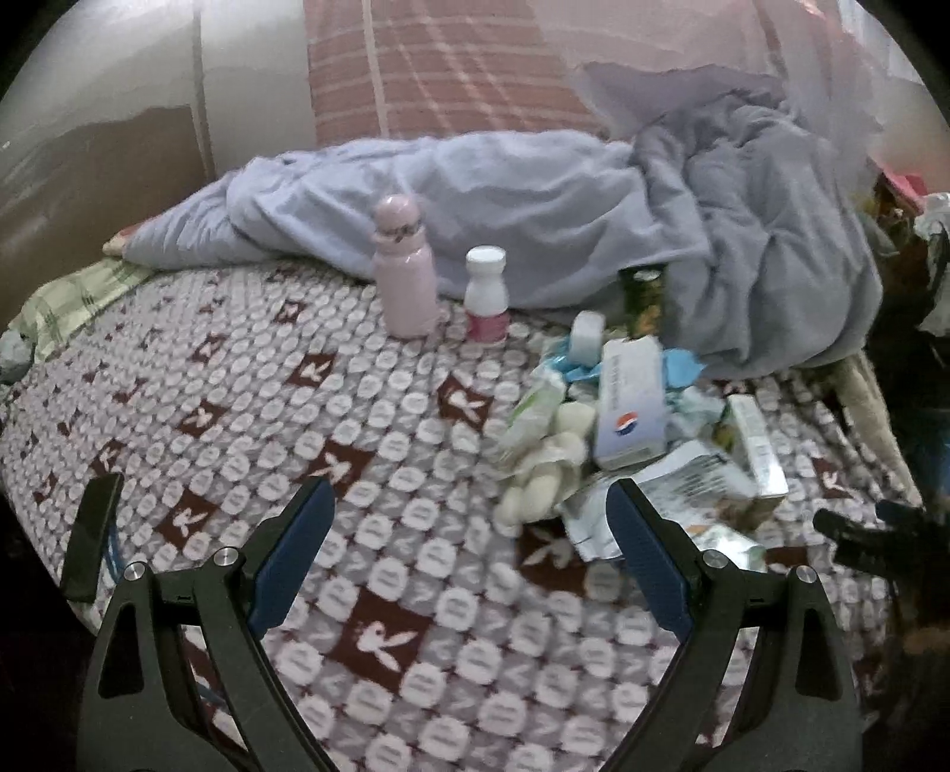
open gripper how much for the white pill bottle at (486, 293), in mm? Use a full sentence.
The white pill bottle at (486, 293) measures 46 millimeters across.
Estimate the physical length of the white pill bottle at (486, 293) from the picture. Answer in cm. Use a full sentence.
The true length of the white pill bottle at (486, 293), not its pixel size, is 10.8 centimeters.
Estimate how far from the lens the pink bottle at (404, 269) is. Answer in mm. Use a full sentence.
The estimated depth of the pink bottle at (404, 269) from the camera is 375 millimeters.
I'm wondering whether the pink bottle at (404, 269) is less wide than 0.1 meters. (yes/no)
Yes.
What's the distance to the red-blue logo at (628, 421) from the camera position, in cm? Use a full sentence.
From the lens, the red-blue logo at (628, 421) is about 22.8 centimeters away.
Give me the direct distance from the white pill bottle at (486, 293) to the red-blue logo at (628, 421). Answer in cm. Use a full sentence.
A straight line from the white pill bottle at (486, 293) to the red-blue logo at (628, 421) would be 21.4 centimeters long.
